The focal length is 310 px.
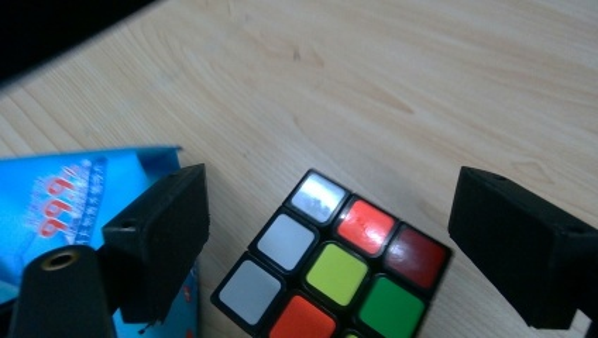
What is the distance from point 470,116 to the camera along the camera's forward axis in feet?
0.633

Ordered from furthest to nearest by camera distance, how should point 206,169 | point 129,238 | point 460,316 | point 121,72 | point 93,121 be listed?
point 121,72 → point 93,121 → point 206,169 → point 460,316 → point 129,238

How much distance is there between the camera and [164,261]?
0.068m

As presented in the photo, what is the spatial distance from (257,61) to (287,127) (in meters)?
0.066

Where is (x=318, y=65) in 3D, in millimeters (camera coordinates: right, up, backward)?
(14, 74, -221)

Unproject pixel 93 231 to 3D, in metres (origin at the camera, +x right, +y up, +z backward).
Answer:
(-0.064, -0.020, -0.096)

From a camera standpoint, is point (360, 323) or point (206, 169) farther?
point (206, 169)

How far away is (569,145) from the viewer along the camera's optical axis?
179 mm

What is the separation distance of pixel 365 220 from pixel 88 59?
248 millimetres

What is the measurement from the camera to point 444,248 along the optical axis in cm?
9.2

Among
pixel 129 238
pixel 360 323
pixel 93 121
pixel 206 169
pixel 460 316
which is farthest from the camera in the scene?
pixel 93 121

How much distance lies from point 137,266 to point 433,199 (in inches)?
5.83

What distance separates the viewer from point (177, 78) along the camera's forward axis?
0.720 feet

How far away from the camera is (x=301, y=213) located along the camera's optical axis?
103mm

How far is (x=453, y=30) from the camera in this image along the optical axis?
0.235 metres

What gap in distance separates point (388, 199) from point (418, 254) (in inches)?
2.82

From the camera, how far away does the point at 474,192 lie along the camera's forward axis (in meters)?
0.077

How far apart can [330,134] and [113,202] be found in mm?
124

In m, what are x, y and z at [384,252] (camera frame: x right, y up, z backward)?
(0.027, -0.027, -0.097)

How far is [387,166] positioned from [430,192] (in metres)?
0.027

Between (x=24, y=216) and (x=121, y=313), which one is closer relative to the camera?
(x=121, y=313)

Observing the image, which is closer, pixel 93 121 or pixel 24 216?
pixel 24 216

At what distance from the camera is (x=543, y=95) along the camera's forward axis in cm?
19.9
